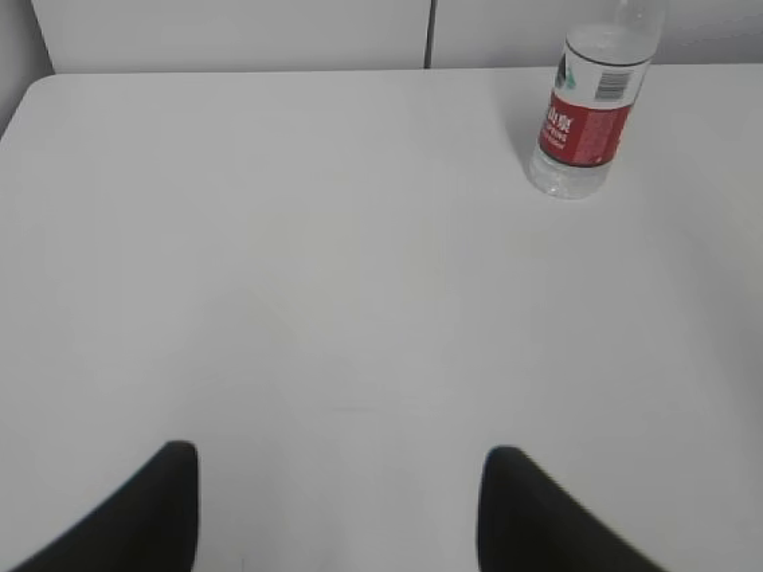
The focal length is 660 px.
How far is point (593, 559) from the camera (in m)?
0.082
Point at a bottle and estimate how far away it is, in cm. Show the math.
Location: (611, 40)
Opposite edges: (555, 83), (633, 104)
Apparent span = √((633 - 555)² + (104 - 83)²) = 81 px
Physical span ≈ 5.7 cm
Distance from the camera = focal length · physical span / apparent span = 660 · 5.7 / 81 = 46.4 cm
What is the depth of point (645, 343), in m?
0.442
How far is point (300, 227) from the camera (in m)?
0.527
